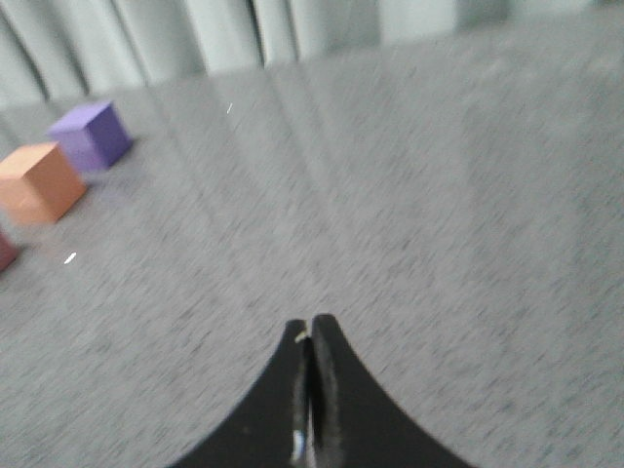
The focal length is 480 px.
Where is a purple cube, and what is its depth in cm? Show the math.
Pixel: (94, 140)
Opposite edges: (72, 109), (114, 162)
Size in pixels = √((114 − 72)² + (162 − 109)²) = 68 px
Physical size ≈ 8.3 cm
Depth = focal length × physical size / size in pixels = 480 × 8.3 / 68 = 58.6 cm
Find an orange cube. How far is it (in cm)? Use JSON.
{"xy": [40, 184], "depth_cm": 50.4}
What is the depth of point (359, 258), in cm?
35.3
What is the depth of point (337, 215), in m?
0.40
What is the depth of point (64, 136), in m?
0.58
